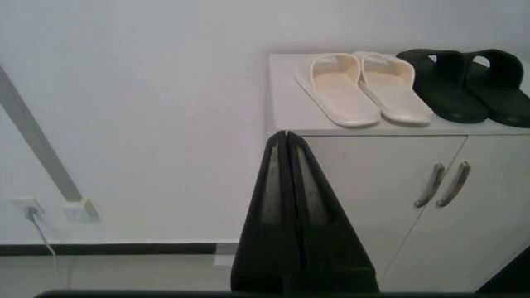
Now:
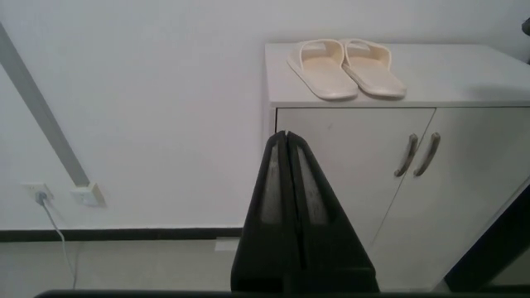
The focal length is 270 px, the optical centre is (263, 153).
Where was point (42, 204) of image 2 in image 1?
[32, 219]
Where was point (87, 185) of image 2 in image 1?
[79, 200]
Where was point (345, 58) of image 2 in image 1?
[362, 75]
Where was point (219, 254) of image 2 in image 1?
[217, 268]
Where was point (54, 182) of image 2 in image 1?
[44, 197]
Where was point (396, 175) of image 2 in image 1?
[416, 205]
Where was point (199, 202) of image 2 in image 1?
[199, 217]
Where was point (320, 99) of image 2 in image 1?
[336, 126]
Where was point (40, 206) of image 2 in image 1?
[30, 221]
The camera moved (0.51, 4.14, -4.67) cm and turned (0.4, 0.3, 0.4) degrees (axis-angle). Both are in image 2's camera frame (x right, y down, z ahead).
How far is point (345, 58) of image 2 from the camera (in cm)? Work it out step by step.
Same point in image 1: (362, 75)
Lens distortion: small
Without the rotation = (362, 75) rotated by (-0.4, -0.3, -0.4) degrees = (360, 77)
Shift in y = 77 - 58 = 19 px
Pixels from centre = 77 - 153 = -76 px
Depth = (focal length * move down - pixels from centre * move ahead) / shift = (270 * 4.14 - (-76) * (-4.67)) / 19 = (1117.8 - 354.92) / 19 = 762.88 / 19 = 40.2 cm
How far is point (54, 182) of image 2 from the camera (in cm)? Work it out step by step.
Same point in image 1: (44, 197)
Lens distortion: small
Without the rotation = (44, 197) rotated by (-0.4, -0.3, -0.4) degrees = (42, 201)
Shift in y = 201 - 182 = 19 px
Pixels from centre = 201 - 153 = 48 px
Depth = (focal length * move down - pixels from centre * move ahead) / shift = (270 * 4.14 - 48 * (-4.67)) / 19 = (1117.8 - (-224.16)) / 19 = 1341.96 / 19 = 70.6 cm
